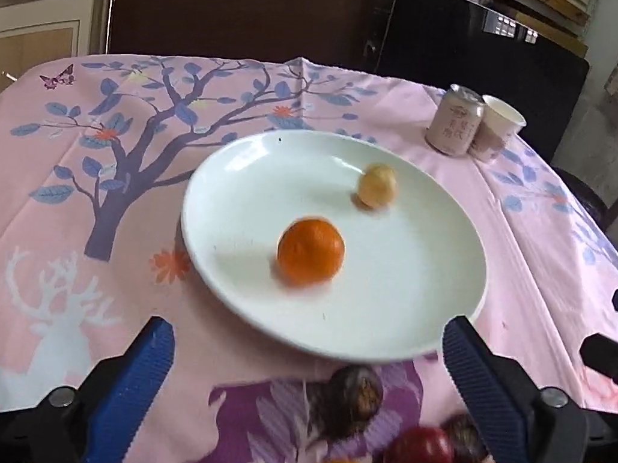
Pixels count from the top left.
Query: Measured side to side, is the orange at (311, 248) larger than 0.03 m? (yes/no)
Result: yes
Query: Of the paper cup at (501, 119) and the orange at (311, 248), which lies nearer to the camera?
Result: the orange
